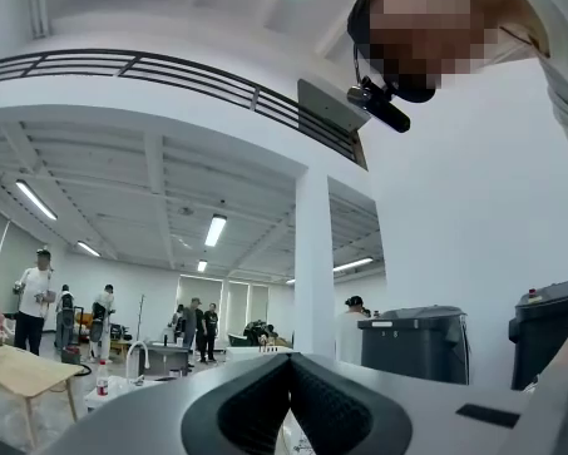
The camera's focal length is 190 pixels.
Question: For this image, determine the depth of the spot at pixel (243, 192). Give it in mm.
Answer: Maybe 2565 mm.

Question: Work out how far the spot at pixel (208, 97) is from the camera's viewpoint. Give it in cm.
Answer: That's 157.1 cm.

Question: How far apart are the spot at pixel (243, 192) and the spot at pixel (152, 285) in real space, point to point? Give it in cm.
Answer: About 427.9 cm apart.

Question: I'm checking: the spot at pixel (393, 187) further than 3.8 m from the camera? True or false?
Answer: False

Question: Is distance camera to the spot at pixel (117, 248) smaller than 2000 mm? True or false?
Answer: False

